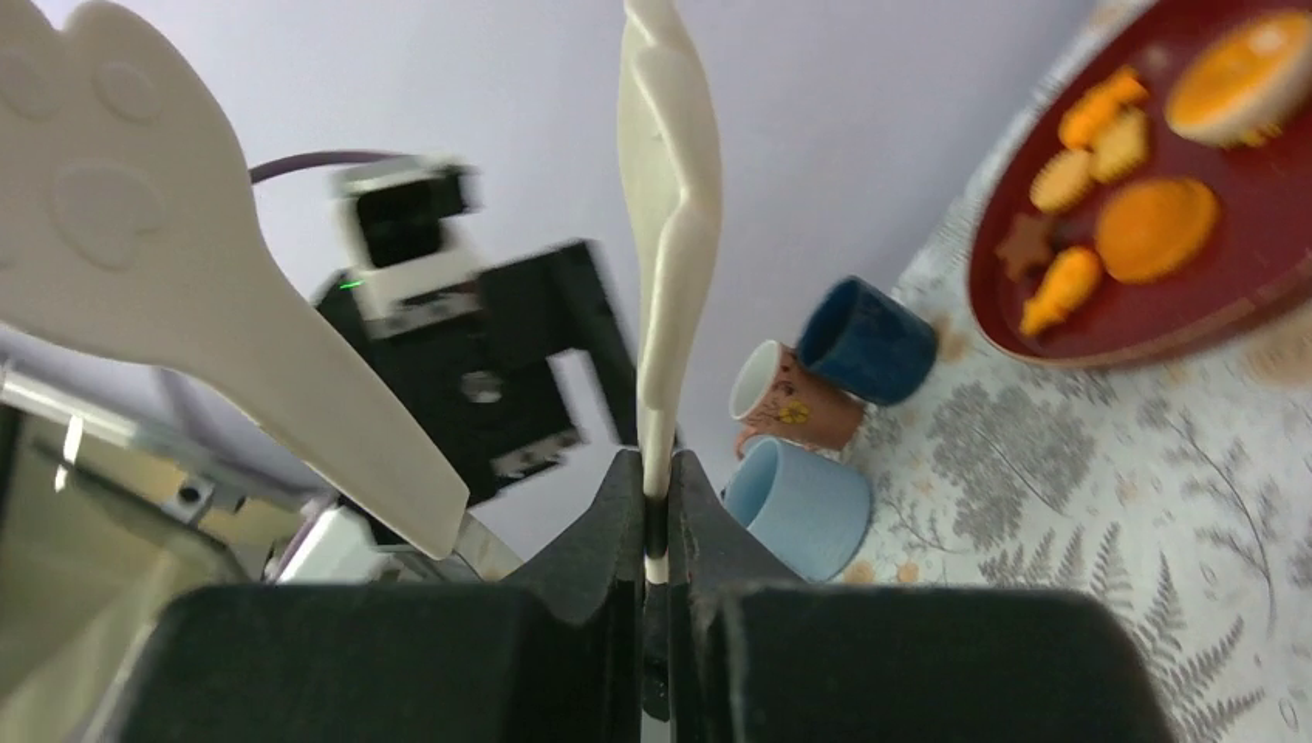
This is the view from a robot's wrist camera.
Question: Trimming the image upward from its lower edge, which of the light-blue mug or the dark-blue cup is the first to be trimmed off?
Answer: the light-blue mug

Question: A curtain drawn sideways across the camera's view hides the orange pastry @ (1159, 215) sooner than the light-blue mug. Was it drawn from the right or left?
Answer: right

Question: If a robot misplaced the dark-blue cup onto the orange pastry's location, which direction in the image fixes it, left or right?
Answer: left

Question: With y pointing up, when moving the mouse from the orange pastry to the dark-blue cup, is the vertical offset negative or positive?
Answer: negative

